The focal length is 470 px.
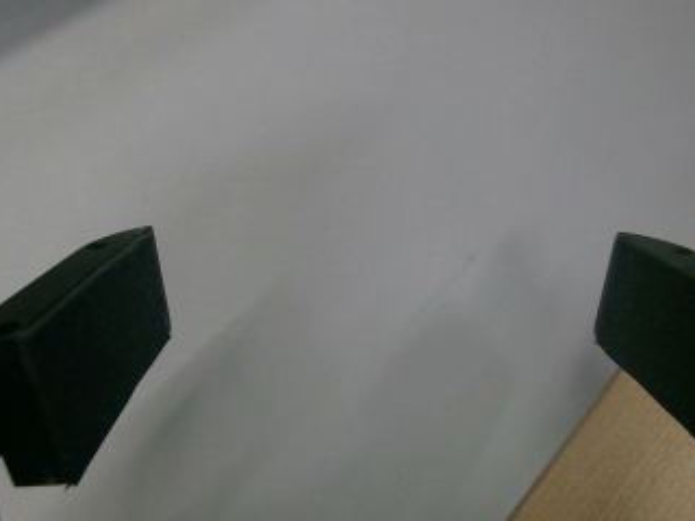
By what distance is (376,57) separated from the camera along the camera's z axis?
6.51 inches

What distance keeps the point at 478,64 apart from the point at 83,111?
134 mm

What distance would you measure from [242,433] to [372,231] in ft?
0.208

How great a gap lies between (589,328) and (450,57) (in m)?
0.103

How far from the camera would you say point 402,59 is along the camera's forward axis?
0.542 ft

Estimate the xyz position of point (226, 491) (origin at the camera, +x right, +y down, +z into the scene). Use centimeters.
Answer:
(-2.7, 5.2, 10.5)

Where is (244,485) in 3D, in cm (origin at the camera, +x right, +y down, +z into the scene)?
(-2.3, 5.1, 10.6)

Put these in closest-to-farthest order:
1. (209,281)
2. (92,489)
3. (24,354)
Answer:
(24,354) < (92,489) < (209,281)

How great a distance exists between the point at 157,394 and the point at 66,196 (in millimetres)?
68

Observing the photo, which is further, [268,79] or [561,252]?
[268,79]

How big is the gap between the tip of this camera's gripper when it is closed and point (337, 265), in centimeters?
2.3

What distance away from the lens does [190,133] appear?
0.493ft

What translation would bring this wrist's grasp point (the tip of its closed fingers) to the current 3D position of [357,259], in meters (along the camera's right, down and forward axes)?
(-0.008, -0.002, 0.020)

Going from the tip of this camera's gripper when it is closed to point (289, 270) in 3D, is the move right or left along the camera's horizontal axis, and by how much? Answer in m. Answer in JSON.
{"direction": "left", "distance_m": 0.026}

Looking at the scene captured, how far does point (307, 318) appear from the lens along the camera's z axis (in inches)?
4.86

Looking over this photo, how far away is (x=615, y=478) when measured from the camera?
0.395 feet

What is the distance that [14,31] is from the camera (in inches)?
6.69

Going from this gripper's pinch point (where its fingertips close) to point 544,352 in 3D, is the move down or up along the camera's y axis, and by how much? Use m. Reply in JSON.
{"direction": "down", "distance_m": 0.022}

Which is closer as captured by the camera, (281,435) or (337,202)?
(281,435)

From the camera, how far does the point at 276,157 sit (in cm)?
14.6

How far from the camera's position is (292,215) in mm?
137

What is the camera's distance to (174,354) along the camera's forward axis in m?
0.119

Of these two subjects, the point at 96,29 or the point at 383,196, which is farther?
the point at 96,29

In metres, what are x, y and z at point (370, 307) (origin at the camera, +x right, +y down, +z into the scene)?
(0.006, 0.012, 0.125)

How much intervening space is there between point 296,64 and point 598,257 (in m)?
0.116

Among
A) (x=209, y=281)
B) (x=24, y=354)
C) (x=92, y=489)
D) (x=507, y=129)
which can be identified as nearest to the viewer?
(x=24, y=354)

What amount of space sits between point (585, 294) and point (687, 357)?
5.7 cm
